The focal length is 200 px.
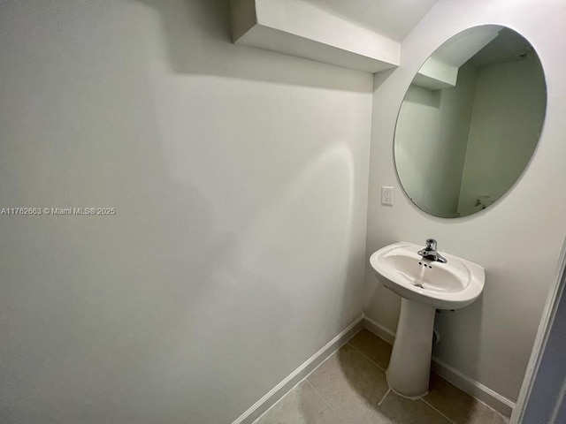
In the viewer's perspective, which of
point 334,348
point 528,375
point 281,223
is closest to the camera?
point 528,375

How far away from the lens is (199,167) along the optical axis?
762 mm

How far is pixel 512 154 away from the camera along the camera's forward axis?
2.97 ft

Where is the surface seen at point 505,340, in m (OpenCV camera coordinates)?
(1.13, 0.65, 1.03)

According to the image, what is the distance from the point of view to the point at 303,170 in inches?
41.8

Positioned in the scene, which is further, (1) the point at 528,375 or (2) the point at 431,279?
(2) the point at 431,279

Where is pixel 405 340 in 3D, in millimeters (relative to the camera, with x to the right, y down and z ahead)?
(696, 731, 1159)

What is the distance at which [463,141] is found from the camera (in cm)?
105

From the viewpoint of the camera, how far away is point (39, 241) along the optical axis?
554 mm

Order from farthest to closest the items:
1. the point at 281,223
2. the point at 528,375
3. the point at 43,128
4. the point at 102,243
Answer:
the point at 281,223
the point at 102,243
the point at 43,128
the point at 528,375

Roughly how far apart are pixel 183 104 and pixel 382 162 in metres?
1.17

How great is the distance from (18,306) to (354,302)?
169cm

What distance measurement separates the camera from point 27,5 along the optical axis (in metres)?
0.48

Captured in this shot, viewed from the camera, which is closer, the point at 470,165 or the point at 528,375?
the point at 528,375

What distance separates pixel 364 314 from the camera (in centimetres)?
168

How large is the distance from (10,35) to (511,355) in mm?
2184

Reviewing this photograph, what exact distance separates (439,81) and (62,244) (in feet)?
5.67

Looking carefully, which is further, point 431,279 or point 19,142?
point 431,279

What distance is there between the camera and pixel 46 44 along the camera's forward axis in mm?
507

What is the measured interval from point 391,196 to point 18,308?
5.42ft

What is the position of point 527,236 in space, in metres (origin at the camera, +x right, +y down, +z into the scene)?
(1.08, 0.11, 0.90)

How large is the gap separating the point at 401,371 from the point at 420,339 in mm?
234

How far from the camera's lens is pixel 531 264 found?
91cm
